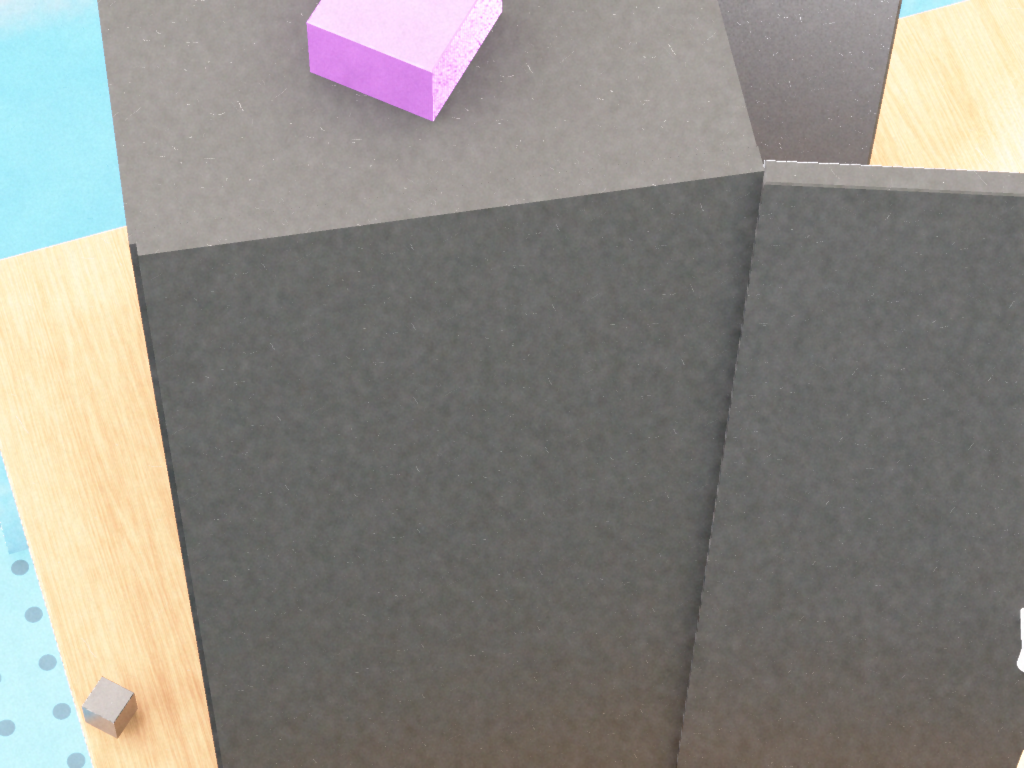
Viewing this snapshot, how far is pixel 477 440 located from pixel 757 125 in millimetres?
540

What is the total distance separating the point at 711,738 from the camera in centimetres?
191.4

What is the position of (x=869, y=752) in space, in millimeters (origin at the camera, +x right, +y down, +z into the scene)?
(232, 239, 1921)

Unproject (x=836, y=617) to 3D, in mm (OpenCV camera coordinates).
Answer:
(193, 139, 1761)

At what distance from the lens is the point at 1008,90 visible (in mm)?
2307

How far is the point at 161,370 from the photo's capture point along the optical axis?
57.02 inches

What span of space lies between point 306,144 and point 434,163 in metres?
0.061

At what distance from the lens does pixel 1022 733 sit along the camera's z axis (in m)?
1.885

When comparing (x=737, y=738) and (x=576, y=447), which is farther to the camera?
(x=737, y=738)

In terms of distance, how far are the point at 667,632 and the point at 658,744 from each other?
0.535 feet

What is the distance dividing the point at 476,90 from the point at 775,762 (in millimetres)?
680

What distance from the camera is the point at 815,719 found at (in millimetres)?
1882

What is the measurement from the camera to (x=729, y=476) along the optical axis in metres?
1.625

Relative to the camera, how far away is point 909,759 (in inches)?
75.86

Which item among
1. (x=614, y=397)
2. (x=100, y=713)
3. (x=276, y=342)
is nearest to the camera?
(x=276, y=342)

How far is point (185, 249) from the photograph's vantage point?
1365 mm

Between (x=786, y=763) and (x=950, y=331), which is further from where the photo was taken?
(x=786, y=763)
